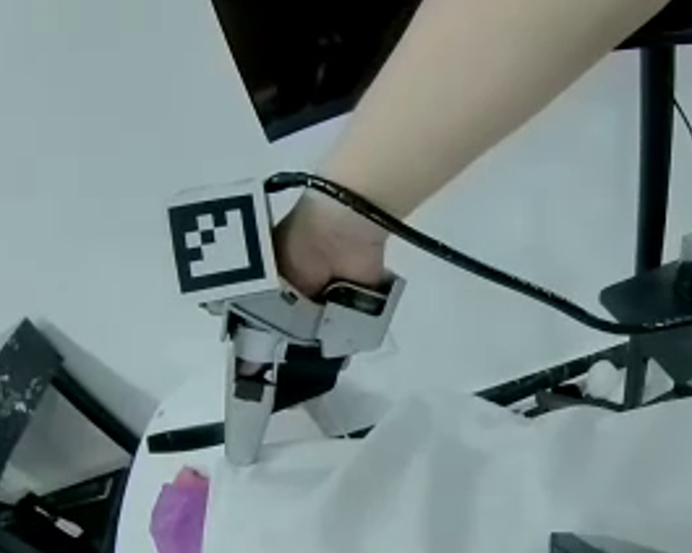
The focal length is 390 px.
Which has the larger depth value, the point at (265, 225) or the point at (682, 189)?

point at (682, 189)

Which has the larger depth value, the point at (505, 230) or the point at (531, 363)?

point at (531, 363)

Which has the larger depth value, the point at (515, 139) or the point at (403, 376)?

point at (403, 376)

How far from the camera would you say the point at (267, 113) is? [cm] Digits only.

32

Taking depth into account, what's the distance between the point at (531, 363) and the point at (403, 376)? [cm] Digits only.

37

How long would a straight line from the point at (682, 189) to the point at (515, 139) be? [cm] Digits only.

47

